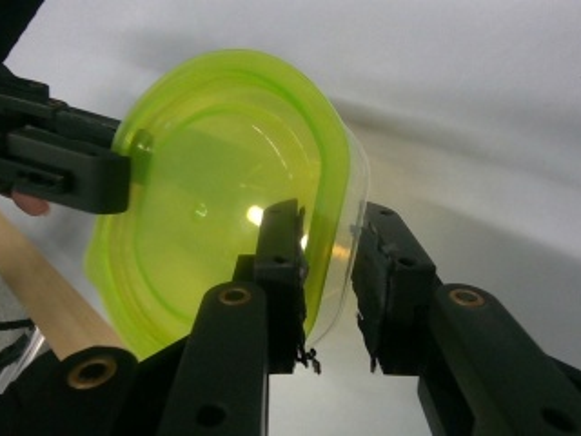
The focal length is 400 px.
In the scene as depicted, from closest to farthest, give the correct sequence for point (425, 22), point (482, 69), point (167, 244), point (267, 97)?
point (267, 97), point (167, 244), point (482, 69), point (425, 22)

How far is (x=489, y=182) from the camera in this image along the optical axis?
14.8 cm

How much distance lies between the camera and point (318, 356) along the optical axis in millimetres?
159

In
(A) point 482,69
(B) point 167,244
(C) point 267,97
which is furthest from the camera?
(A) point 482,69

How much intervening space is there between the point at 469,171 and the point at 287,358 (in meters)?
0.112

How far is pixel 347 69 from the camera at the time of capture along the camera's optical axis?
0.197 metres

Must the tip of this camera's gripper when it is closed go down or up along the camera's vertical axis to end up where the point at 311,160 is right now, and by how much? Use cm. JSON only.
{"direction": "up", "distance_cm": 2.2}

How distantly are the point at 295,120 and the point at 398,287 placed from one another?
0.059 m

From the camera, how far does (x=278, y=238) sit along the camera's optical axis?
86 millimetres

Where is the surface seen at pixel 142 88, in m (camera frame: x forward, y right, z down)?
(0.280, -0.106, -0.093)

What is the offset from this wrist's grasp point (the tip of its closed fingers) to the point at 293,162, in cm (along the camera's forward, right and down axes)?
(0.3, -0.7, -2.3)

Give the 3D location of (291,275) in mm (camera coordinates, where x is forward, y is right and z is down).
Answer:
(75, 0, 11)

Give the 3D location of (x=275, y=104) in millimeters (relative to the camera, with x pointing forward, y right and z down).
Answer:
(117, -5, -34)

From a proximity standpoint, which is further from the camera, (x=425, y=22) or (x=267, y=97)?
(x=425, y=22)

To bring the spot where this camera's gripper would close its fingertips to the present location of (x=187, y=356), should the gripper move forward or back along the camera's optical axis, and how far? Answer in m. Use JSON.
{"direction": "back", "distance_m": 0.057}

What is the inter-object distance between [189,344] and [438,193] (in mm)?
125

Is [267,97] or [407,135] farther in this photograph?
[407,135]

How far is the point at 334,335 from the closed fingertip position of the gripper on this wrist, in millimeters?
62

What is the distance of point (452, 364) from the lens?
61 millimetres

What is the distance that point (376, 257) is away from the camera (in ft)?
0.276

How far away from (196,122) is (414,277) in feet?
0.305

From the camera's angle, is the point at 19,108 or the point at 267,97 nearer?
the point at 267,97

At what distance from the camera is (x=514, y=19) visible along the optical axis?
0.536 feet

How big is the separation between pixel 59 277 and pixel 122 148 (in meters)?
0.200

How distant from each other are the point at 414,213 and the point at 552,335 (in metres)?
0.061

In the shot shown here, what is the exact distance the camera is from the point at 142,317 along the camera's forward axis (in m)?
0.136

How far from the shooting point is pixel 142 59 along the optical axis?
293 millimetres
